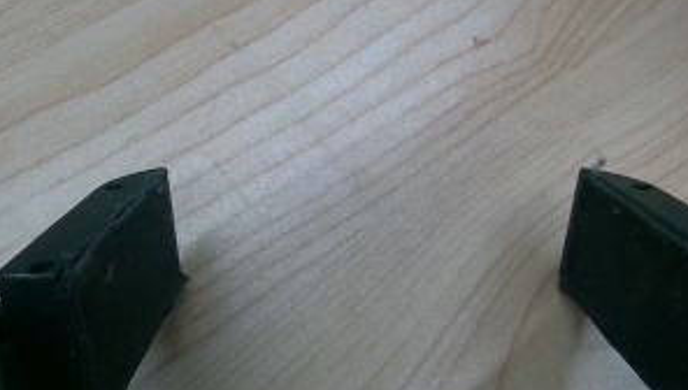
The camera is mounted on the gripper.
Question: Please tell me the depth of the spot at column 540, row 224 as seen from the camera.
Answer: 110 mm

Question: Which of the spot at column 43, row 386 or the spot at column 393, row 226 is the shorter distance from the camera?
Answer: the spot at column 43, row 386

Question: From this vantage point, how far off is the spot at column 233, row 307?
Answer: 101 mm

Question: Camera distance of the spot at column 507, row 154?
Answer: 117 mm

Question: Who's farther from the camera here, the spot at column 377, row 17 or the spot at column 470, row 235?
Answer: the spot at column 377, row 17

Question: From the spot at column 540, row 224, how far is the spot at column 233, row 307?
Answer: 68 mm

